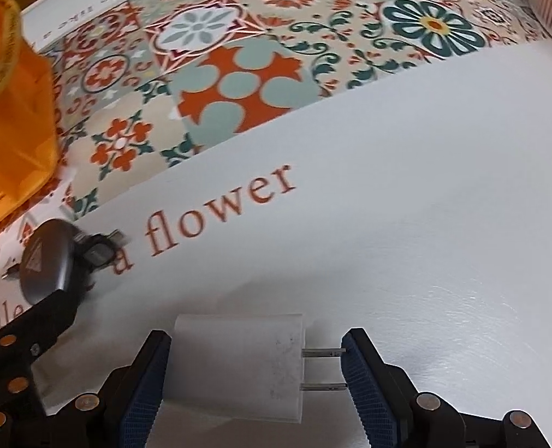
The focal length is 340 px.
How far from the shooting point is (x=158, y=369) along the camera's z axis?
9.0cm

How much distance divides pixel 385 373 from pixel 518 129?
212mm

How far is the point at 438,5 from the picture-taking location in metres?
0.25

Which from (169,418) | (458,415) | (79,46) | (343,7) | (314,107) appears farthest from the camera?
(79,46)

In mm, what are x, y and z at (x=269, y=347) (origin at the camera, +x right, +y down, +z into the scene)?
(-2, 38, 100)

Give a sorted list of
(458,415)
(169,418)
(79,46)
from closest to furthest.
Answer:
(458,415), (169,418), (79,46)

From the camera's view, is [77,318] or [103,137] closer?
[77,318]

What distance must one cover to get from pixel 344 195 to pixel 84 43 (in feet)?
1.07

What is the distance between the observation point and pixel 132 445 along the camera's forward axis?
6.2 cm

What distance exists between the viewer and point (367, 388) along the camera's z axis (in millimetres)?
83

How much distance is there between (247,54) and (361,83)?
3.53 inches

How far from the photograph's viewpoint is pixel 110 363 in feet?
0.51

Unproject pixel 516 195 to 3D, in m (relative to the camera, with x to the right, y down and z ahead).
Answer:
(0.150, -0.021, 0.171)

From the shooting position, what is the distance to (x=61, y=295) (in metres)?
0.13

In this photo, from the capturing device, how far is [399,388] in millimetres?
76

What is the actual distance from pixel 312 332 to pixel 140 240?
108mm

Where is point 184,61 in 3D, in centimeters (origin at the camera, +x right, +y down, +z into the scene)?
(-7.1, -13.2, 24.3)

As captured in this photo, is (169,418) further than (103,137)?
No

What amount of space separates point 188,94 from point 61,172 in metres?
0.11

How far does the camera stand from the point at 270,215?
180mm

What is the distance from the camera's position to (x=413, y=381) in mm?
139

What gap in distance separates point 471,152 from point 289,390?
0.587 ft

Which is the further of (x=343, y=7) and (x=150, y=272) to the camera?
(x=343, y=7)
